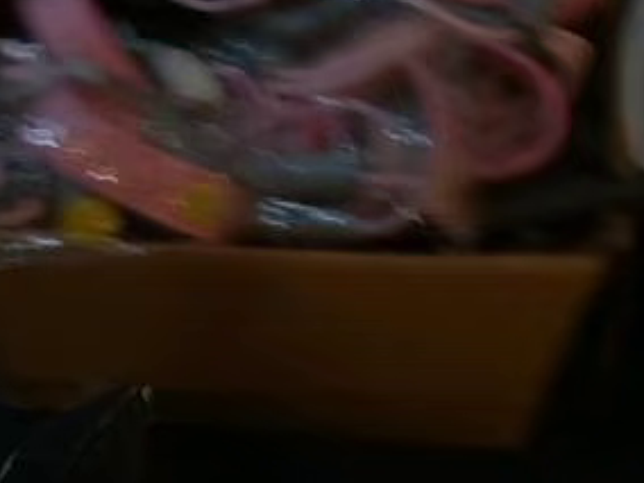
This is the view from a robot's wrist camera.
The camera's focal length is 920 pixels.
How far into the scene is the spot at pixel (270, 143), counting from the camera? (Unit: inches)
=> Approx. 24.7 in
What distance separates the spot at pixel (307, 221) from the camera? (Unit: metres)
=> Approx. 0.596 m
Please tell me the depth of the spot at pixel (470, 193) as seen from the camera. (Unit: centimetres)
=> Approx. 60.2 cm
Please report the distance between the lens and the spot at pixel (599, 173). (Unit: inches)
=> Approx. 25.1 in
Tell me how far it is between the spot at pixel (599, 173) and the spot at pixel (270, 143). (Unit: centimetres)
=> Approx. 22.7 cm
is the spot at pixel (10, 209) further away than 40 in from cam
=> No
